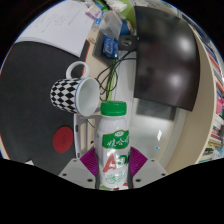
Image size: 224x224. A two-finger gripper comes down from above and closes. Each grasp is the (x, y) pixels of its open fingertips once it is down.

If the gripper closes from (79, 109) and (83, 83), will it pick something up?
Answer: No

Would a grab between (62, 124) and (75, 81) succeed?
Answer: No

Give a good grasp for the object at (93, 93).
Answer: [[77, 117], [83, 75]]

